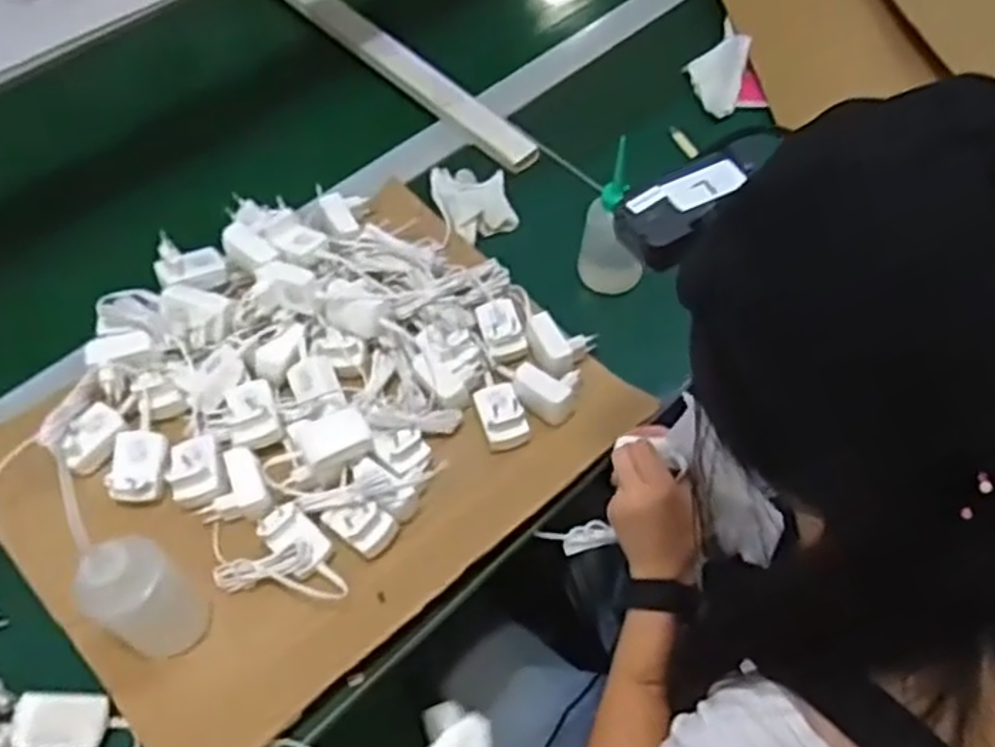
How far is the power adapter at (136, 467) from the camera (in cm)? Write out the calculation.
Edge pixels: (136, 429), (136, 505)
Actual size ≈ 6.7 cm
Size in pixels = 505 - 429 = 76 px
Focal length ≈ 870 px
Depth = focal length × actual size / size in pixels = 870 × 6.7 / 76 = 76.7 cm
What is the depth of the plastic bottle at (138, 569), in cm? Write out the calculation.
Edge pixels: (58, 479), (210, 620)
Actual size ≈ 14.9 cm
Size in pixels = √((210 - 58)² + (620 - 479)²) = 207 px
Depth = focal length × actual size / size in pixels = 870 × 14.9 / 207 = 62.6 cm
